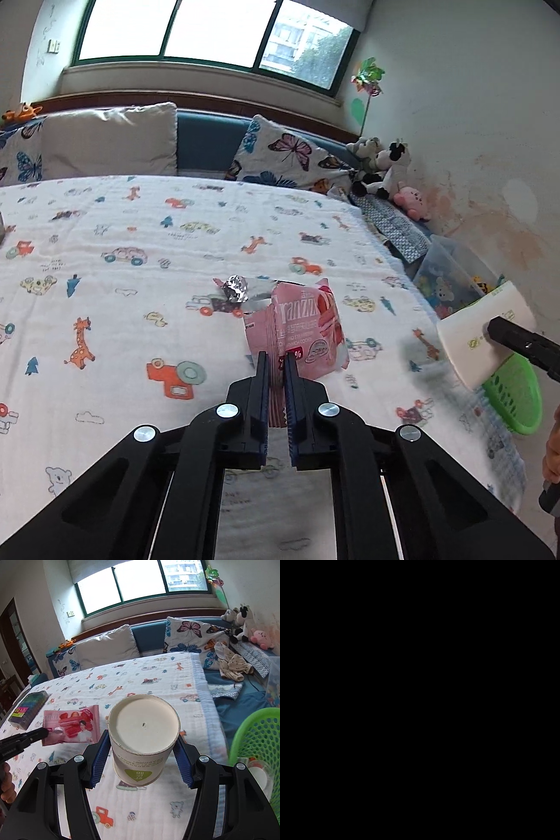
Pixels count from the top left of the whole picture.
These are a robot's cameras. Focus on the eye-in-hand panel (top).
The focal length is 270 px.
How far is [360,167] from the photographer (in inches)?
52.51

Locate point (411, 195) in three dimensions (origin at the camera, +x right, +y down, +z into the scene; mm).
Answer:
(635, -413, 1130)

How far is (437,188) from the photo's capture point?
1100 millimetres

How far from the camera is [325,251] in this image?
388mm

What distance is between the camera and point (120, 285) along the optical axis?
0.738 feet

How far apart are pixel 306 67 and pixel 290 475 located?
2.29 m

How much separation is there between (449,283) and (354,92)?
1502mm

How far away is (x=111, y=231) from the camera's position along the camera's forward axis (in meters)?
0.28

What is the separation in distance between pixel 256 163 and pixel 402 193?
71.0 centimetres

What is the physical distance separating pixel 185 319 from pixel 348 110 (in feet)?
6.43

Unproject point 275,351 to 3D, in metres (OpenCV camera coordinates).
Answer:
(-0.002, 0.035, 0.129)

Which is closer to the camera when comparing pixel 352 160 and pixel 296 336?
pixel 296 336

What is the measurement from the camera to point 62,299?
187mm

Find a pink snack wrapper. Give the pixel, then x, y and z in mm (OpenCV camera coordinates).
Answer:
(299, 327), at (10, 25, 137)

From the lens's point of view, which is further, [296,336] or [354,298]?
[354,298]

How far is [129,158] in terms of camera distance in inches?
32.36

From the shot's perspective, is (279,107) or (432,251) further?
(279,107)

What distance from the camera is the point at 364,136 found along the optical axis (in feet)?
4.93
